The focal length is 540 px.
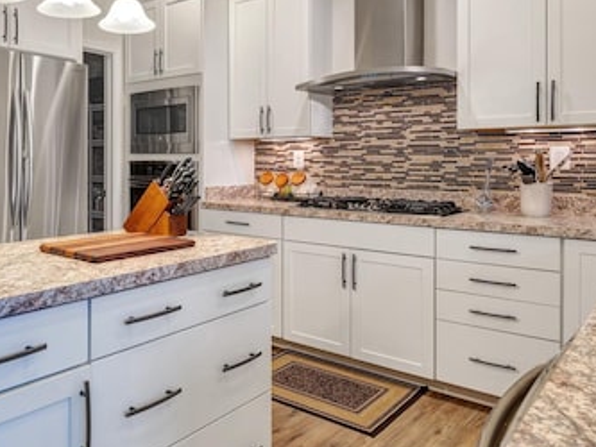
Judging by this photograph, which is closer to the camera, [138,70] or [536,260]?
[536,260]

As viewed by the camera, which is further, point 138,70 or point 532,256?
point 138,70

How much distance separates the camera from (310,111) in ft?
12.1

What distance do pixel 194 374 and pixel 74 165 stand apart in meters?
2.05

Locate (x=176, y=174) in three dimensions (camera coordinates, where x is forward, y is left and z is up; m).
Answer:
(1.93, 0.45, 0.18)

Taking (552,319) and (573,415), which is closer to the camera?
(573,415)

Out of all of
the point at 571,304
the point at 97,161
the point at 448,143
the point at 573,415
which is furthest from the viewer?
the point at 97,161

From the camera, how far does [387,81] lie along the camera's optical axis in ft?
11.2

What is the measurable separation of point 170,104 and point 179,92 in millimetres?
119

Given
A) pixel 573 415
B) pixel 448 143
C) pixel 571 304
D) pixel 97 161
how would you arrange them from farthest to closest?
pixel 97 161 → pixel 448 143 → pixel 571 304 → pixel 573 415

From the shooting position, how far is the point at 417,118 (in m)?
3.57

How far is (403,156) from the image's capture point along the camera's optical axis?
3.65 meters

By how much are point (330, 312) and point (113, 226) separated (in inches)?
76.1

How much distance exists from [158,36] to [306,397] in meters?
2.76

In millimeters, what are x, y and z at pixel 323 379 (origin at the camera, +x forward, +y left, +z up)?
(3155, -111, -846)

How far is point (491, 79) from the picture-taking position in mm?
3030

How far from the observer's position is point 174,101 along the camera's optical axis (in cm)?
385

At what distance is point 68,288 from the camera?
123 cm

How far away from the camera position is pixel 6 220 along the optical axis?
9.27 feet

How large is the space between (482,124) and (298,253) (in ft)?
4.14

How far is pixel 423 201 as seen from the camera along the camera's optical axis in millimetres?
3542

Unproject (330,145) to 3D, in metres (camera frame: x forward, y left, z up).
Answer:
(3.95, -0.21, 0.58)

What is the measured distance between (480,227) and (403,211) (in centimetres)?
47
